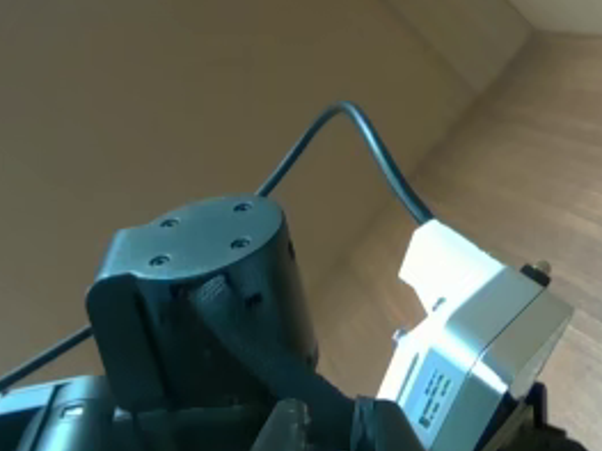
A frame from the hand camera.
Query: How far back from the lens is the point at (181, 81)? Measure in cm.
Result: 89.2cm
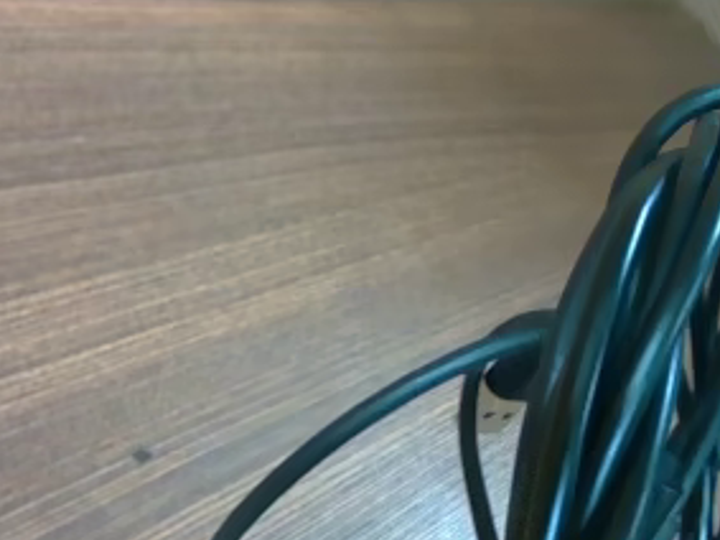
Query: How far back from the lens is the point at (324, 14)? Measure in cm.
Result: 50.6cm
